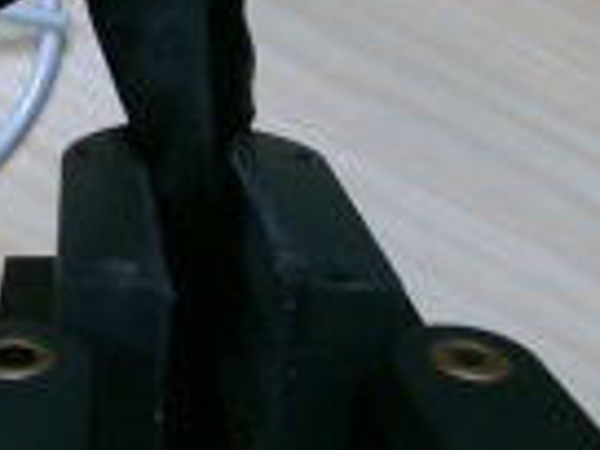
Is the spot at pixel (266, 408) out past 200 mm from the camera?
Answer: Nope.
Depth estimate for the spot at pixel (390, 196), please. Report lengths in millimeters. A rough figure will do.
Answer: 257 mm.
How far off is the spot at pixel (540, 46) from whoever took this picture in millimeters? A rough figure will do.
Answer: 276 mm.
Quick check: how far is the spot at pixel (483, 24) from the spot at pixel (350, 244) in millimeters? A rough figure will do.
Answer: 207 mm.
